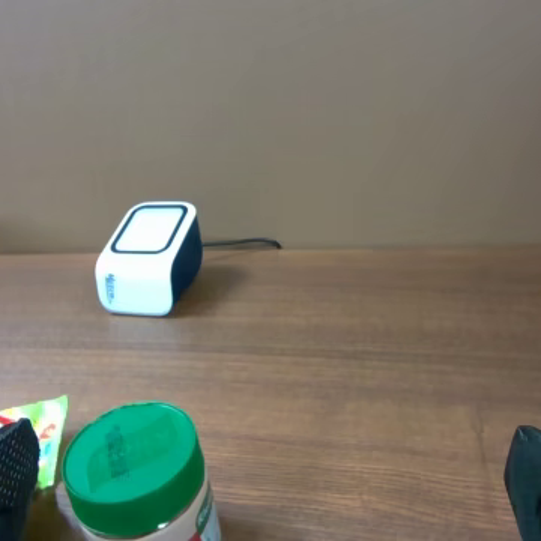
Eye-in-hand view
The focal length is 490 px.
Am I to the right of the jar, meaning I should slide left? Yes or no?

Yes

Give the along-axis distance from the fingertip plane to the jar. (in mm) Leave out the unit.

92

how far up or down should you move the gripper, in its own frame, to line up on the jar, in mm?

down: 104

